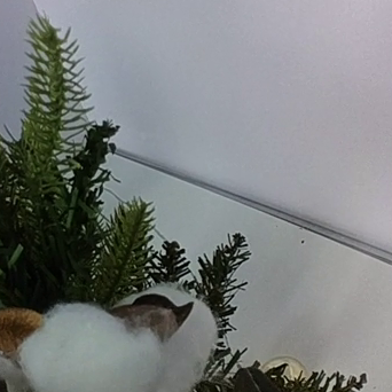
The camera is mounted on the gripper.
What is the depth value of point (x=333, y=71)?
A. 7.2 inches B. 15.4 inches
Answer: B
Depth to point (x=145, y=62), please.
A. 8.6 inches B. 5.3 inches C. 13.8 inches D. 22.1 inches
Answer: D
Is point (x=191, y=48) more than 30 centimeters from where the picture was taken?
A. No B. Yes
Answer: B
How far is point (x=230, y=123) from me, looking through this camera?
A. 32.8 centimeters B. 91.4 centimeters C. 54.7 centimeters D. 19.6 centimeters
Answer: C
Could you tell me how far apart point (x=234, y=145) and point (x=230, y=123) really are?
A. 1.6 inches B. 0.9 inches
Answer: A
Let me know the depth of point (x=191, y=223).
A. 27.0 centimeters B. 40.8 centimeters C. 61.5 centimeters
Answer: C
